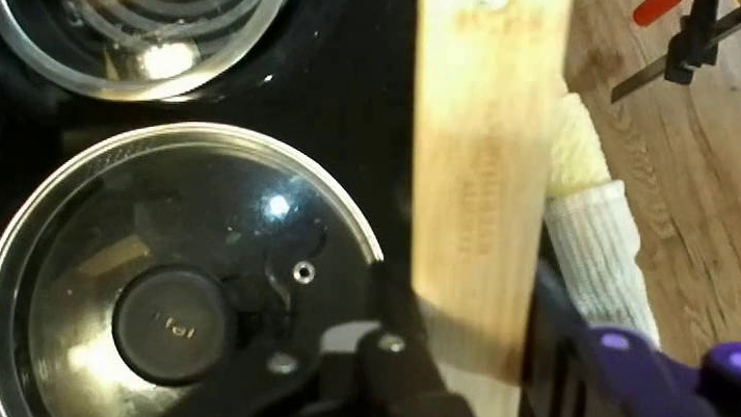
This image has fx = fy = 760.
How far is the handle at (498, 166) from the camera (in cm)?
13.9
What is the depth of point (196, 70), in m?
0.411
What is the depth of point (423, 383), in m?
0.116
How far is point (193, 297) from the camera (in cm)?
32.7
